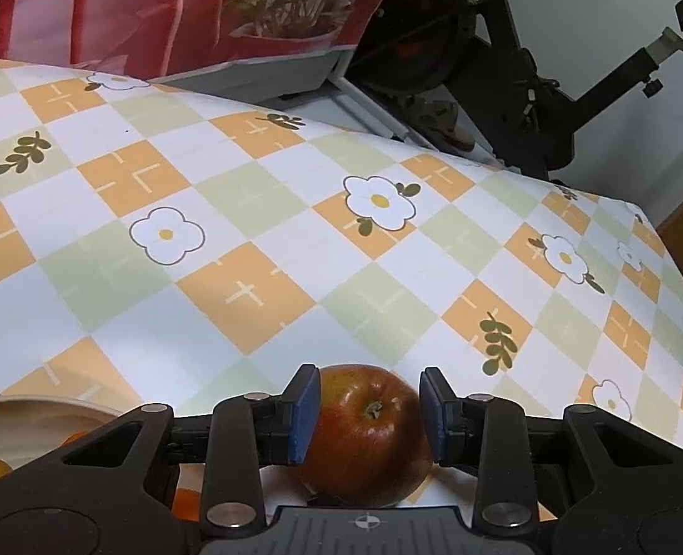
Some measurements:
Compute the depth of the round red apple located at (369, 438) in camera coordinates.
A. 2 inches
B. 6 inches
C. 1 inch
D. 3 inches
B. 6 inches
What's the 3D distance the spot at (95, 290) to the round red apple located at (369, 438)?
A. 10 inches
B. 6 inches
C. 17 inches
B. 6 inches
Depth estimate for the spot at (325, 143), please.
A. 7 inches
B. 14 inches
B. 14 inches
